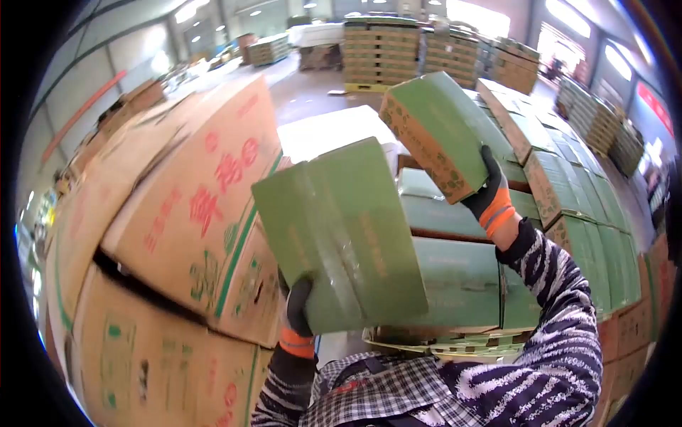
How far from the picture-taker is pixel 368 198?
10.02 inches

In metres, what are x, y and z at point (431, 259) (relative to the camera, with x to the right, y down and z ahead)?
(0.165, 0.099, 0.414)

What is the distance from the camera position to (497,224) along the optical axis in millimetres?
304

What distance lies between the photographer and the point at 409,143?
1.354ft

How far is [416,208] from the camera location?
50.8 cm

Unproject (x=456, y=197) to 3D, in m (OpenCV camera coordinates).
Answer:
(0.202, -0.026, 0.382)

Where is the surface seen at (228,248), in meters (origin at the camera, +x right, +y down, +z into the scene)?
(-0.278, 0.085, 0.437)

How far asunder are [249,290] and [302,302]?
0.323 m

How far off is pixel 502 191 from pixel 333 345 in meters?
1.319

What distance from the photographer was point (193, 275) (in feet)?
1.037

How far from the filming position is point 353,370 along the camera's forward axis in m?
0.436

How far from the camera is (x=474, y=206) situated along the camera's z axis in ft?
1.252

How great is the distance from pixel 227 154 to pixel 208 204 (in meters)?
0.125

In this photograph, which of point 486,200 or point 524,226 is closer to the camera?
point 524,226

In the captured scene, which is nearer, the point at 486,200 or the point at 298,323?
the point at 298,323

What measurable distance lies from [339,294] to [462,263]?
0.286 metres

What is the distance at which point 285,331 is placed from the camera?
0.978 feet

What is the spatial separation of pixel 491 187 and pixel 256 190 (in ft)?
1.278

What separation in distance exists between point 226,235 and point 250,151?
9.10 inches

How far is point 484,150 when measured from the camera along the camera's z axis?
1.117ft
